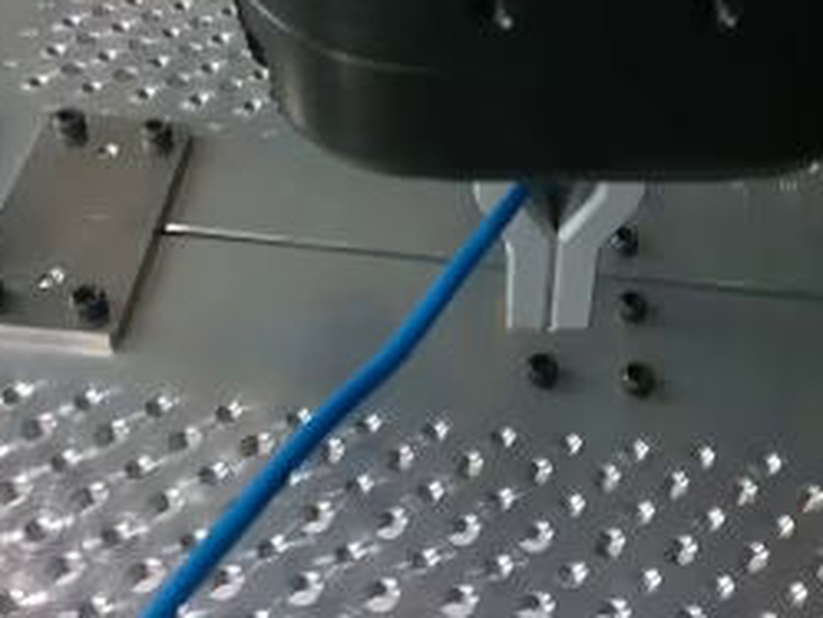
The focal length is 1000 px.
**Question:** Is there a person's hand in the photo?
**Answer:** No, there isn't.

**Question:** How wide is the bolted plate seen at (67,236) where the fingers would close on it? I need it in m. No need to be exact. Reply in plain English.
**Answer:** Side to side, the width of the bolted plate seen at (67,236) is about 0.05 meters.

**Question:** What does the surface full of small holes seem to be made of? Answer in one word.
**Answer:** Metal

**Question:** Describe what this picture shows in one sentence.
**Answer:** A dark robot part with a pale two-fingered gripper is over a metal surface with many small holes, with a blue cable running across the view and a bolted plate on the left.

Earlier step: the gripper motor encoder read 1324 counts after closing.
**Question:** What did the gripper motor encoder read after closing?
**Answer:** 1324 counts

